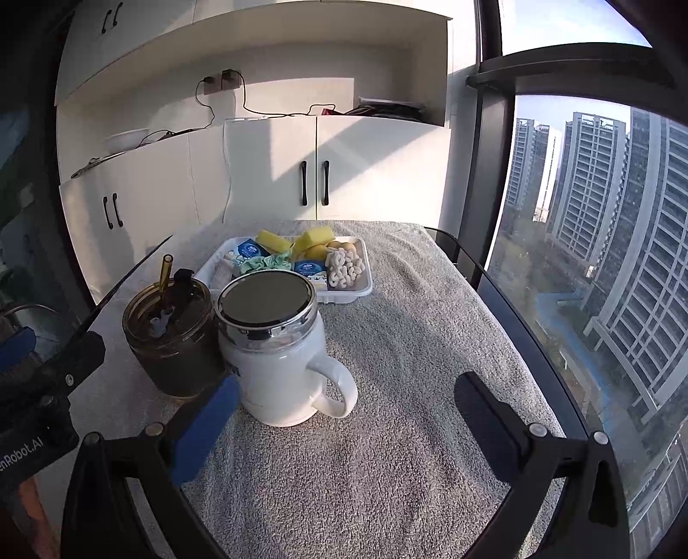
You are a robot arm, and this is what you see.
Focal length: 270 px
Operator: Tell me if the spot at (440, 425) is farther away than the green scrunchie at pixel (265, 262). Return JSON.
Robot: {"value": false}
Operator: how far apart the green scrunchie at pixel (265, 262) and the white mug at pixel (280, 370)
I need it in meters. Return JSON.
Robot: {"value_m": 0.248}
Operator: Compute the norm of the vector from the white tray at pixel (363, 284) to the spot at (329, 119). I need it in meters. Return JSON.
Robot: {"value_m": 0.515}
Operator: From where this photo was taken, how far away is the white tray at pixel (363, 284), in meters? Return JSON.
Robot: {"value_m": 0.377}
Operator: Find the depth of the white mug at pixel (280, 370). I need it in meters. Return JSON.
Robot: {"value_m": 0.175}
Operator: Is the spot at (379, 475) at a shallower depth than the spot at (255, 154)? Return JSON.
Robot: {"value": true}
